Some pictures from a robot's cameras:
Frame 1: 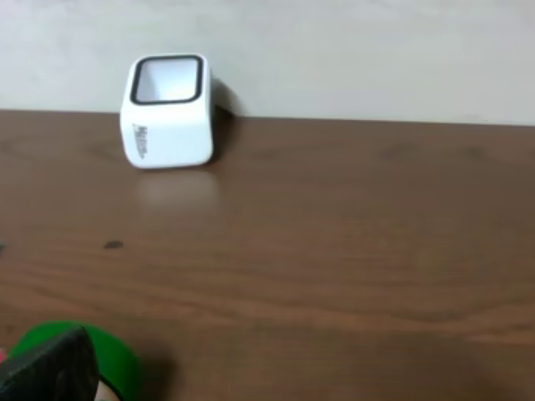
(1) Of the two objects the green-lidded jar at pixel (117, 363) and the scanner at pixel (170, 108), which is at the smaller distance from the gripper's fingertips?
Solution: the green-lidded jar
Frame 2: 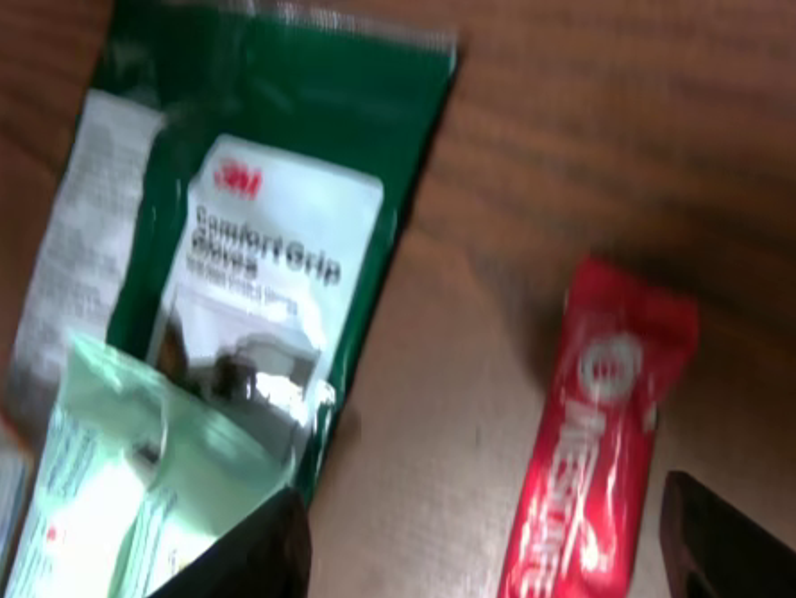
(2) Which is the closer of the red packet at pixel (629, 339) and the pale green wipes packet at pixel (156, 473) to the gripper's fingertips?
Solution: the red packet
